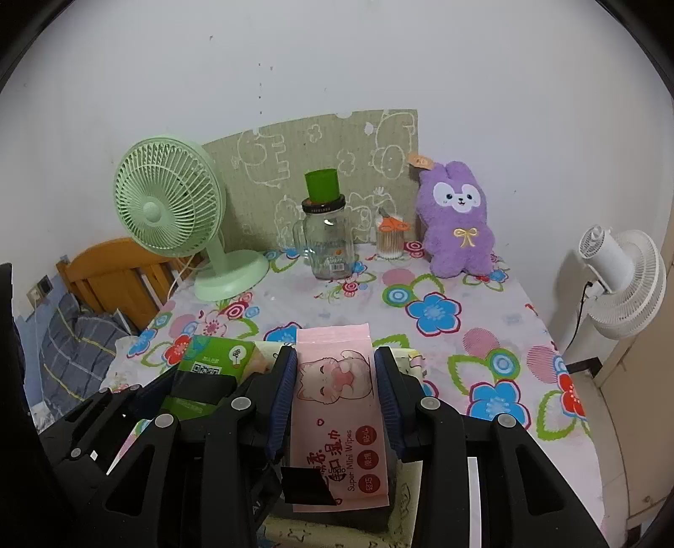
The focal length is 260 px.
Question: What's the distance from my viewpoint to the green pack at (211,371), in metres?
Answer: The green pack at (211,371) sits about 0.126 metres away.

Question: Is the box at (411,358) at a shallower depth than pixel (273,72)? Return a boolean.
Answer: True

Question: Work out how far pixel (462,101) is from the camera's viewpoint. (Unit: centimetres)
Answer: Pixel (462,101) sits about 35.8 centimetres away.

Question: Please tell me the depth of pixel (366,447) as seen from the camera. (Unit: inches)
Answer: Pixel (366,447) sits about 3.8 inches away.

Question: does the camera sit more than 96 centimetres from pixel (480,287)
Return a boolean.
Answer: False

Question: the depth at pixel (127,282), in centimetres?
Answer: Pixel (127,282) sits about 68.8 centimetres away.

